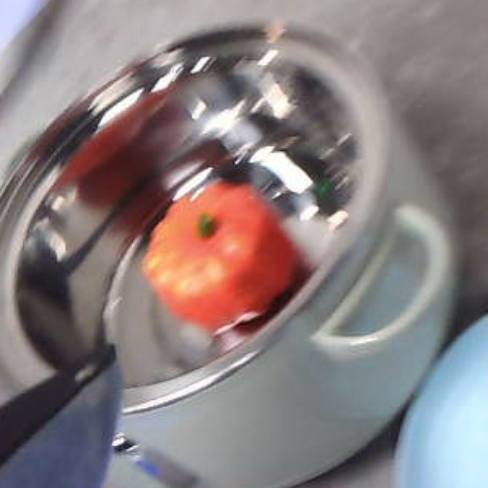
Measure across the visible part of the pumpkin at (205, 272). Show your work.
Real span ≈ 7.7 cm
Endpoints: (165, 308), (276, 212)
Span in pixels = √((276 − 165)² + (308 − 212)²) = 147 px
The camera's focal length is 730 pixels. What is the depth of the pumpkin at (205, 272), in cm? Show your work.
Distance = focal length × real span ÷ span in pixels = 730 × 7.7 ÷ 147 = 38.2 cm
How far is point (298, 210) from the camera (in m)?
0.481
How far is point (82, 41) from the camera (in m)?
0.770
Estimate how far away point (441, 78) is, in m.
0.520
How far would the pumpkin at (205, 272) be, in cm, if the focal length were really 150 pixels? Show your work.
Distance = focal length × real span ÷ span in pixels = 150 × 7.7 ÷ 147 = 7.9 cm
